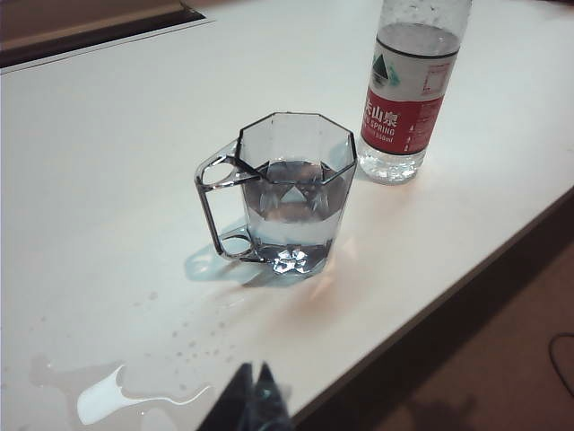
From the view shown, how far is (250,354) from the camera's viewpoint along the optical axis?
0.884 ft

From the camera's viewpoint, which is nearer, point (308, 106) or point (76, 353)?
point (76, 353)

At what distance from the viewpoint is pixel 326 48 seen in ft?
1.920

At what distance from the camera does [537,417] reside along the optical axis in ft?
2.743

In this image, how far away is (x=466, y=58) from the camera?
572 millimetres

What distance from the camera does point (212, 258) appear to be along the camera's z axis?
1.060ft

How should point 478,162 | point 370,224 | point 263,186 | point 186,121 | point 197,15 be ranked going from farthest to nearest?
point 197,15 → point 186,121 → point 478,162 → point 370,224 → point 263,186

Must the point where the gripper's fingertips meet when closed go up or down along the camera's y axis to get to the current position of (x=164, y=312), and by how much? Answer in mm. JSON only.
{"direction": "down", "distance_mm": 30}

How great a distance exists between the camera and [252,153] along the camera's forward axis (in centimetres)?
26.8

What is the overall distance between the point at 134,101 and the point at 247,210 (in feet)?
0.913

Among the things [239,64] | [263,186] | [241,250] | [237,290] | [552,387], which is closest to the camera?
[263,186]

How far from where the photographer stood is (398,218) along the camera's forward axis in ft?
1.176

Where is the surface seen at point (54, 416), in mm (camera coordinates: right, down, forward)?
(-142, 118, 240)

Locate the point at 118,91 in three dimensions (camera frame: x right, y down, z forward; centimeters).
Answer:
(-21.1, -15.0, 49.1)

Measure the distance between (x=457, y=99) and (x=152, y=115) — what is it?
361 mm

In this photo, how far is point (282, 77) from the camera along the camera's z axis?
1.717 ft

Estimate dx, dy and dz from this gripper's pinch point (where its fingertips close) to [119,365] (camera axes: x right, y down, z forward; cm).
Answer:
(-10.3, 5.8, 16.7)

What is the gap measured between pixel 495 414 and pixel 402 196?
27.62 inches

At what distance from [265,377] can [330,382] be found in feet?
0.135

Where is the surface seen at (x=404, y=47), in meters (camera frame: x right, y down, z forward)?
(0.079, -0.123, 0.297)

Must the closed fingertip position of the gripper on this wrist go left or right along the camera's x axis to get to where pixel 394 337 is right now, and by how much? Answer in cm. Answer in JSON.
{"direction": "right", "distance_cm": 7.8}

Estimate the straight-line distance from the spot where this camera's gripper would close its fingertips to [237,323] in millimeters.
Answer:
195

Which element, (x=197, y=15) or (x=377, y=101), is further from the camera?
(x=197, y=15)

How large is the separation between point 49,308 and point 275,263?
16.2cm

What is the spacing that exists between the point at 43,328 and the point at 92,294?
0.120ft

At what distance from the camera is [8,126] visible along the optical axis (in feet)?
1.433
